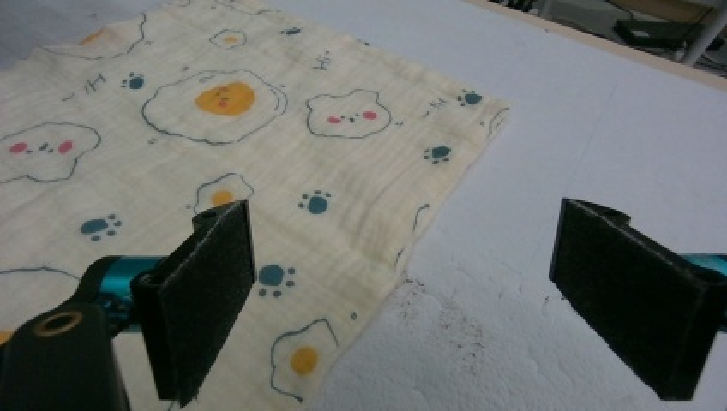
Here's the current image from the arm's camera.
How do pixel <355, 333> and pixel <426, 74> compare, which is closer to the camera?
pixel <355, 333>
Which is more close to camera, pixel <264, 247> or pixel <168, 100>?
pixel <264, 247>
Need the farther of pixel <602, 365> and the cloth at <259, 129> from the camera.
the cloth at <259, 129>
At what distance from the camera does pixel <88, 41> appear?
roughly 27.4 cm
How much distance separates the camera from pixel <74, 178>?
roughly 18.9 cm
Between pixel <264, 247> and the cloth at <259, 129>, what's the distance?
roughly 8.4 cm
